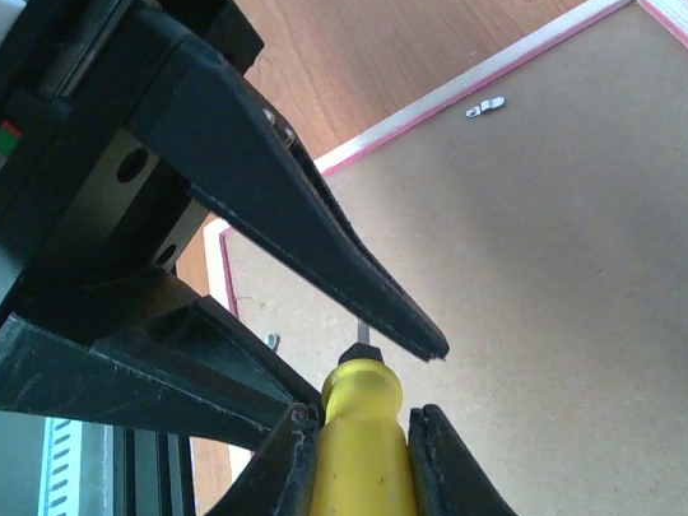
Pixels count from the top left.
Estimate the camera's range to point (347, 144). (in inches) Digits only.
14.1
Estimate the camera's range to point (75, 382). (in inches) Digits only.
3.8
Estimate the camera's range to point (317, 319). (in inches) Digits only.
12.2
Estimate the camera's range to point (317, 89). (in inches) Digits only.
16.1
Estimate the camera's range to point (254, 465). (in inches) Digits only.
2.7
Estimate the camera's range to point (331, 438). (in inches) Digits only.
3.0
